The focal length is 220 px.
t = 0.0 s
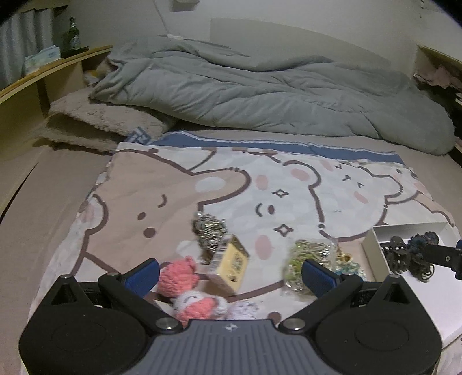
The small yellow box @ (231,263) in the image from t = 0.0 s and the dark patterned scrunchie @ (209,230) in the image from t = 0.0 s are 7.7 cm apart.
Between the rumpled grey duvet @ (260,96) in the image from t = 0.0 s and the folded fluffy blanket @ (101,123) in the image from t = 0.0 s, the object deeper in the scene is the rumpled grey duvet.
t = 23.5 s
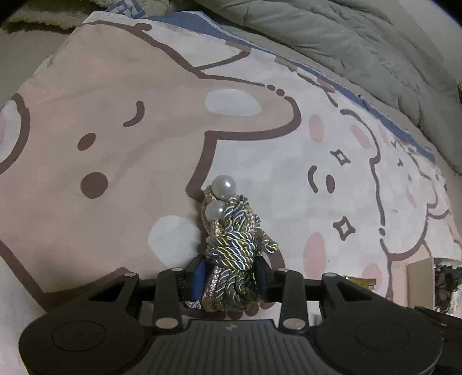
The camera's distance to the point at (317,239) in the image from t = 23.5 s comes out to 19.7 cm.
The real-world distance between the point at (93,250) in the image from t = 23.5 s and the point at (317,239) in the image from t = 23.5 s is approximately 19.5 cm.
